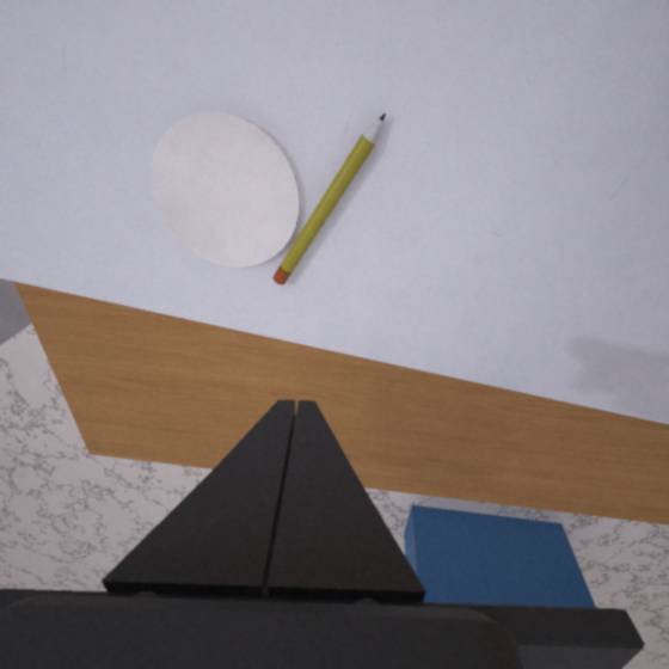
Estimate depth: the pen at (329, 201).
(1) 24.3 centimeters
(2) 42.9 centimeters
1
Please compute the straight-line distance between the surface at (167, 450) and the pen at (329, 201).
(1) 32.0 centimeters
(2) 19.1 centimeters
1
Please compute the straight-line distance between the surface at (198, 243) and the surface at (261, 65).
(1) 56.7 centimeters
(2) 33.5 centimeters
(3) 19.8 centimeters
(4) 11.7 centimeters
4
